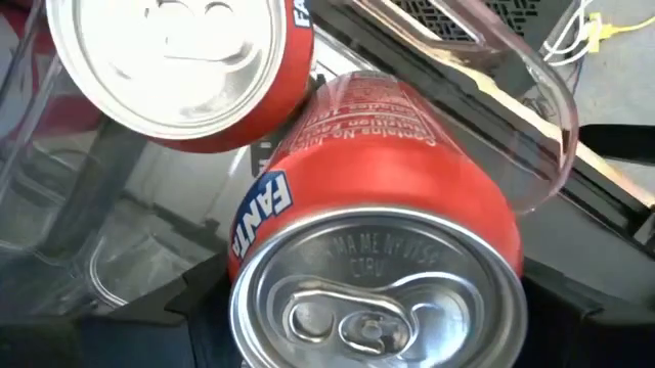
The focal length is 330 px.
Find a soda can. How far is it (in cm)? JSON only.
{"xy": [376, 254], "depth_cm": 6.4}
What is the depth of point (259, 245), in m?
0.064
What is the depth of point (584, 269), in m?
0.238
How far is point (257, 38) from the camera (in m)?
0.077
